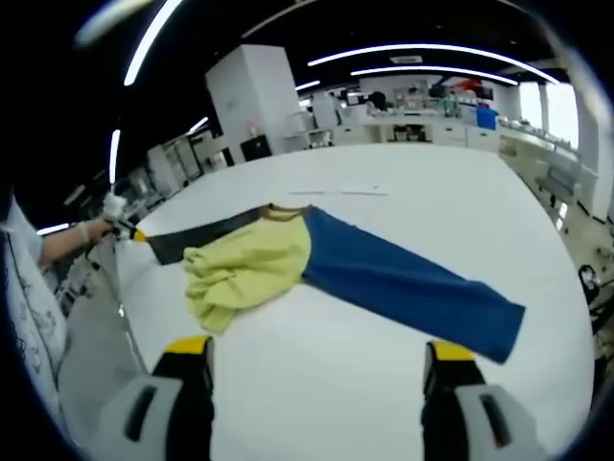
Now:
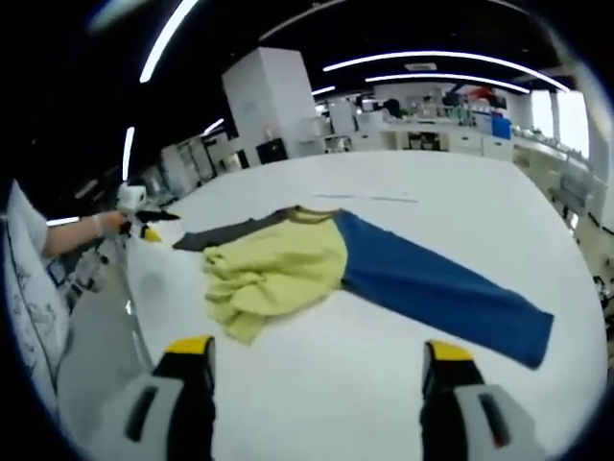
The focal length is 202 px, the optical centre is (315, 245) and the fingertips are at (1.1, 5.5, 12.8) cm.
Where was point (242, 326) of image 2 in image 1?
[215, 319]
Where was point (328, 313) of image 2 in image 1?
[289, 305]
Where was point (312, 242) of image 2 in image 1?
[281, 239]
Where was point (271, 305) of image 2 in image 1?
[239, 299]
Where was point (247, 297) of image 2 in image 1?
[219, 292]
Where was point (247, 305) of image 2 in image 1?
[220, 300]
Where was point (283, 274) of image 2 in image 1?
[251, 270]
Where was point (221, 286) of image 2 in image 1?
[198, 283]
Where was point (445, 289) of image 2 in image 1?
[406, 282]
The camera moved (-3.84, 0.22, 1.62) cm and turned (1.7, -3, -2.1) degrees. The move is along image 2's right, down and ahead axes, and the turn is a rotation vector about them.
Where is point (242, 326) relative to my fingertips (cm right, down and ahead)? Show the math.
In image 1: (215, 319)
Lens distortion: too large to triangulate
Estimated depth ≈ 25.1 cm
Right of the camera ≈ -10.2 cm
Down from the camera ≈ 11.2 cm
From the fingertips = (right, down, depth) - fingertips = (-10.2, 11.2, 25.1) - (1.1, 5.5, 12.8) = (-11.3, 5.7, 12.3) cm
Would closing now pinch that exact spot? no
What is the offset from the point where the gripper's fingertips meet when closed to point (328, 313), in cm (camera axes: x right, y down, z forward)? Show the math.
In image 1: (289, 305)
Lens distortion: small
Without the rotation = (289, 305) rotated by (-1.7, 3, 2.1) degrees = (297, 310)
Disparity in x = 297 - 328 = -31 px
Pixels from centre = 297 - 315 = -18 px
Depth = (focal length * move right - pixels from centre * move ahead) / disparity = (202 * (-3.84) - (-18) * 1.62) / (-31) = (-775.68 - (-29.16)) / (-31) = -746.52 / (-31) = 24.1 cm
Right of the camera ≈ 1.6 cm
Down from the camera ≈ 8.5 cm
From the fingertips = (right, down, depth) - fingertips = (1.6, 8.5, 24.1) - (1.1, 5.5, 12.8) = (0.5, 3.0, 11.3) cm
Would closing now pinch that exact spot? no
